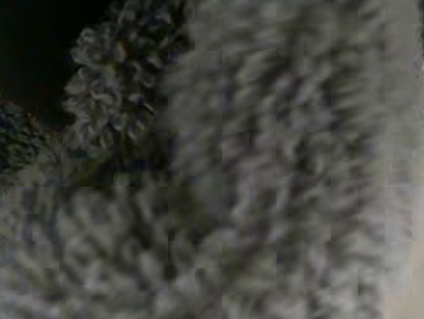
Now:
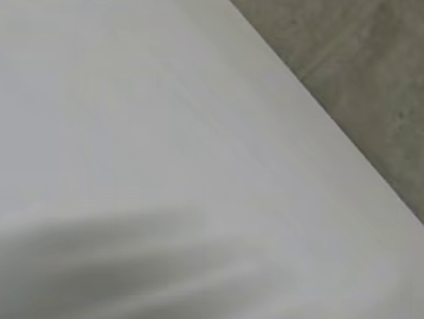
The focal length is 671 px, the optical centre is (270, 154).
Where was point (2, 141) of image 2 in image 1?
out of view
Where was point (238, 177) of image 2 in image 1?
out of view
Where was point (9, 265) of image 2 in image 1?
out of view
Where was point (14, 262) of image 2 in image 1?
out of view
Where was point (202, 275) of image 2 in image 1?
out of view
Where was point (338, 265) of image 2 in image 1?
out of view
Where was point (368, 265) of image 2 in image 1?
out of view
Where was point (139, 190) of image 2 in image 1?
out of view
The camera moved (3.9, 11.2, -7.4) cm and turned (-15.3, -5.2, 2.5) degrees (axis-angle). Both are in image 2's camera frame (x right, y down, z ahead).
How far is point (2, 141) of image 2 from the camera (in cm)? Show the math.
Same point in image 1: out of view, so can't triangulate
Estimated depth: about 26.8 cm
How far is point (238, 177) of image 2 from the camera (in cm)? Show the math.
Same point in image 1: out of view, so can't triangulate
Estimated depth: about 40.8 cm
